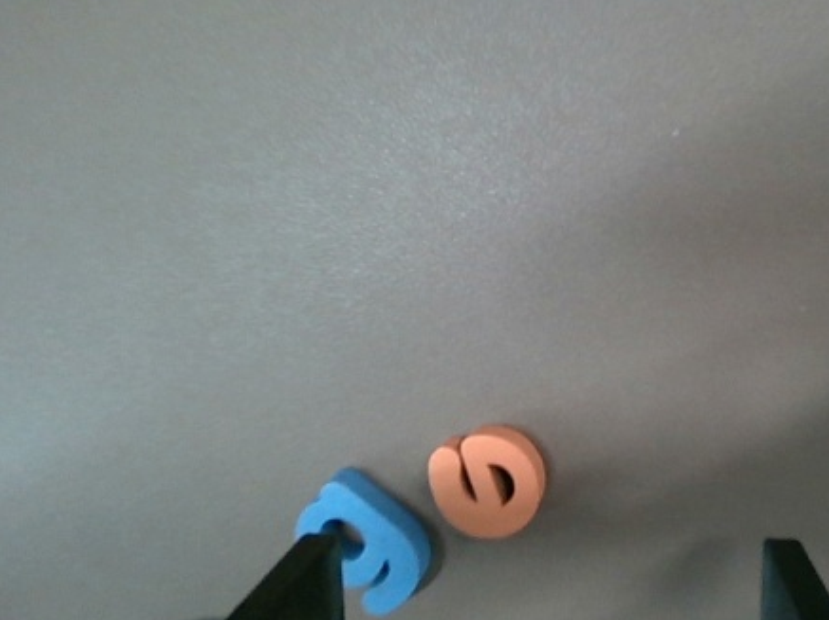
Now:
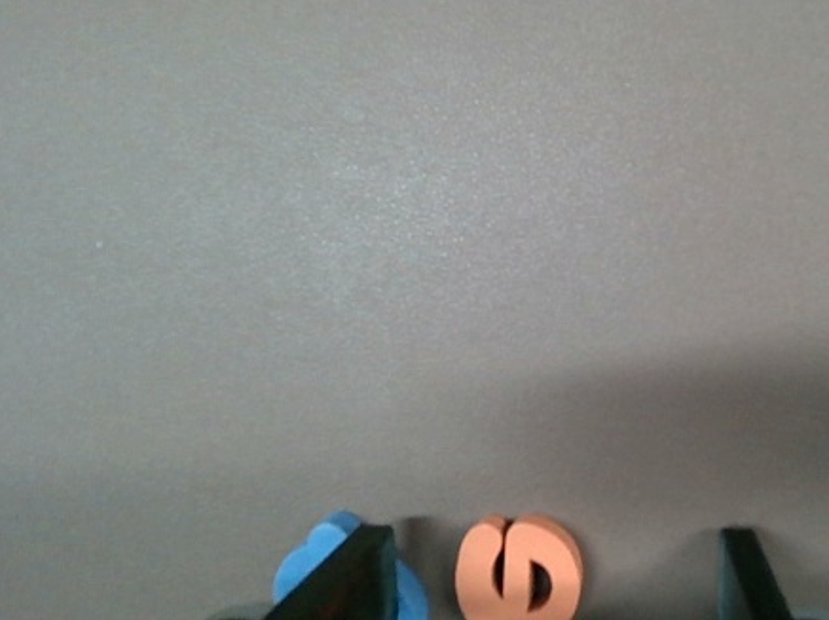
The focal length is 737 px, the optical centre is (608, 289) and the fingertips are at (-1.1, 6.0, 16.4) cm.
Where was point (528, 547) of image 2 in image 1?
[483, 455]
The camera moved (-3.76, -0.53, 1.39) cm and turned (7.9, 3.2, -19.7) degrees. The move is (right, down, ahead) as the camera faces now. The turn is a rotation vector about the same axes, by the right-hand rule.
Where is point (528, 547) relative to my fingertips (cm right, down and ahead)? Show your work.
Same point in image 1: (483, 455)
Lens distortion: small
Corrected for the turn = (483, 455) rotated by (-7.9, -3.2, 19.7) degrees = (366, 504)
Shift in x = 366 - 528 = -162 px
Pixels from centre = 366 - 608 = -242 px
Depth = (focal length * move right - pixels from centre * move ahead) / shift = (737 * (-3.76) - (-242) * 1.39) / (-162) = (-2771.12 - (-336.38)) / (-162) = -2434.74 / (-162) = 15.0 cm
Right of the camera = (x - centre x) * depth / focal length = (528 - 608) * 15.0 / 737 = -1.6 cm
Down from the camera = (y - centre y) * depth / focal length = (547 - 289) * 15.0 / 737 = 5.3 cm
From the fingertips = (right, down, depth) - fingertips = (-1.6, 5.3, 15.0) - (-1.1, 6.0, 16.4) = (-0.5, -0.7, -1.4) cm
Between the fingers? yes
